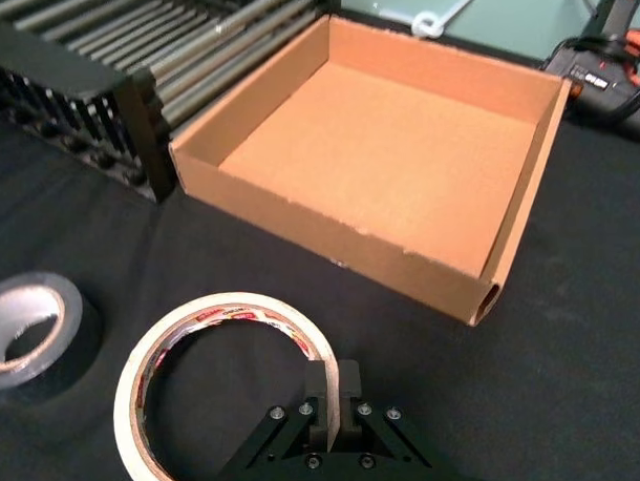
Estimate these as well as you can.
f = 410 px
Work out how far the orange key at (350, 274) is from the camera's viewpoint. I'd need a view that shows the orange key, and this one doesn't.
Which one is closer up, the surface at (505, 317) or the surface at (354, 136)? The surface at (505, 317).
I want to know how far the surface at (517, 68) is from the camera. Around 30.4 cm.
